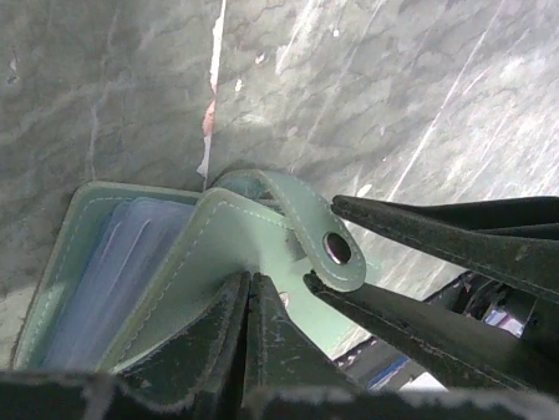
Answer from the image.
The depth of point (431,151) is 250 millimeters.
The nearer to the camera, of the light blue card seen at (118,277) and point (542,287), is point (542,287).
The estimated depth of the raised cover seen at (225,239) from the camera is 132 millimeters.
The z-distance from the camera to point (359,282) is 147 millimeters.
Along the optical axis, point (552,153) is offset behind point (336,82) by 218 millimeters.
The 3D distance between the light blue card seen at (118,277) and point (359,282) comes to 66 millimeters.
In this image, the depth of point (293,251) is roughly 150 millimeters.
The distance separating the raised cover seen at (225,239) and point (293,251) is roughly 25 millimeters.
